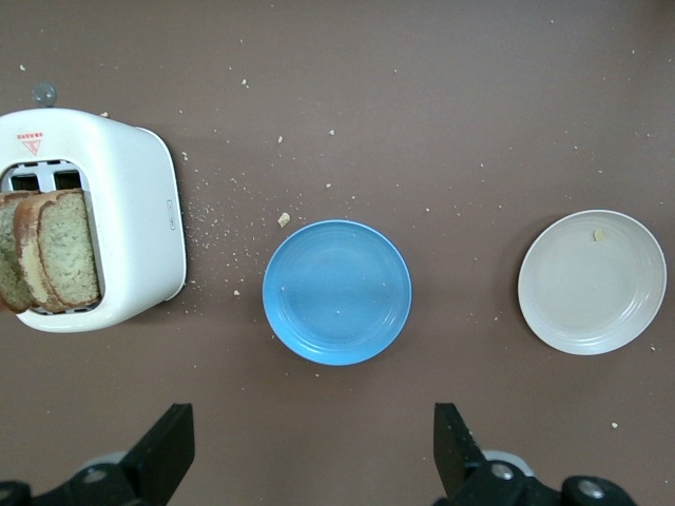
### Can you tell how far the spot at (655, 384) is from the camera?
22.7 in

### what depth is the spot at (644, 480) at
23.5 in

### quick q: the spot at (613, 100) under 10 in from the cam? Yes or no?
No

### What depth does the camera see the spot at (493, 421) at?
23.2 in

